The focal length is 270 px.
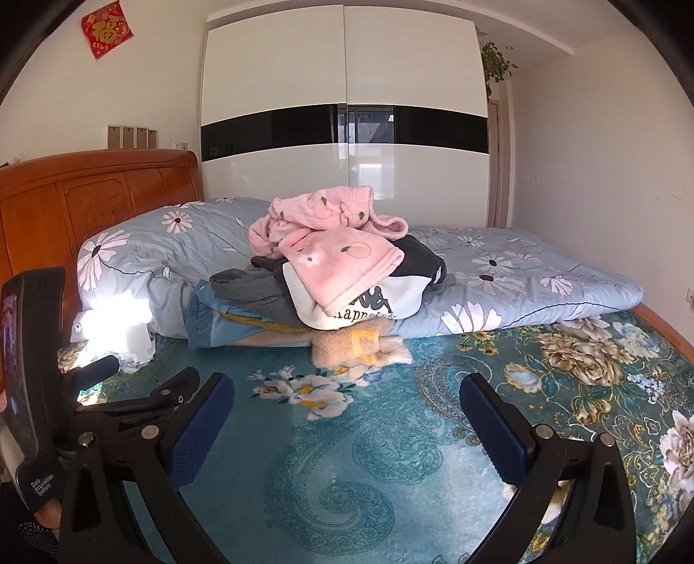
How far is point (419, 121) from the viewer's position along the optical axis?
4.847ft

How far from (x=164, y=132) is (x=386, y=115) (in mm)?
1457

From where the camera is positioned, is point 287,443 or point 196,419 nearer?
point 196,419

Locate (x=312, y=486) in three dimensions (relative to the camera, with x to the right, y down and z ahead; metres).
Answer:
(-0.040, 0.230, 0.263)

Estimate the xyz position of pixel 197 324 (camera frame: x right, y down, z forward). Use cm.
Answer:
(-31.3, 5.5, 49.7)

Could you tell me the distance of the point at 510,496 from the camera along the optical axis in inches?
8.15

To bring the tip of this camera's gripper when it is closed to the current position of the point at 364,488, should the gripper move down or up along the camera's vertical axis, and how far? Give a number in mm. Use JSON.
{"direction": "down", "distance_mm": 191}

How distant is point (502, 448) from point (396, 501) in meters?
0.252

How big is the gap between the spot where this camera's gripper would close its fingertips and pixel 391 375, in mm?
345

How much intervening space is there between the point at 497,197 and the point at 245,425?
3.915 metres

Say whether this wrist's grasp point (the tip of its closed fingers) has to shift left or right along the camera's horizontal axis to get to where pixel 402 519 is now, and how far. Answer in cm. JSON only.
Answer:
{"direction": "right", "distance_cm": 6.1}

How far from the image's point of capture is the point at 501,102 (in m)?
2.415

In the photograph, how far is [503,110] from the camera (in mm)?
2440

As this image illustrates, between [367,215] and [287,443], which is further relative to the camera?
[367,215]

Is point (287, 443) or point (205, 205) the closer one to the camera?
point (287, 443)

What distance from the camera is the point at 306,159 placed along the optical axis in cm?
161.0

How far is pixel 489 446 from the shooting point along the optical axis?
0.076 m

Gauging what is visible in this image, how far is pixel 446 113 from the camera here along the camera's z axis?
1435 mm

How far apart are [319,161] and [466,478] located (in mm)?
1813

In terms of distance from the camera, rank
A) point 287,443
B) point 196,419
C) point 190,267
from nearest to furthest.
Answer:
point 196,419 → point 287,443 → point 190,267

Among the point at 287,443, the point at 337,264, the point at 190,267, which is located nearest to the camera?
the point at 287,443

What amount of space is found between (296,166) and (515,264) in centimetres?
146.6

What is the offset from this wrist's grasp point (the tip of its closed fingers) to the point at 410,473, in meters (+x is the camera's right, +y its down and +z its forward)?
(0.080, 0.183, 0.143)

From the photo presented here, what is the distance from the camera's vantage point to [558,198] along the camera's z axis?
76.69 inches

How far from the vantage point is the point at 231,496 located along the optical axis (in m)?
0.240

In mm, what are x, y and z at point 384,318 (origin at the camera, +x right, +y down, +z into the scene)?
(68, 36, 471)

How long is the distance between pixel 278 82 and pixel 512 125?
2.953 metres
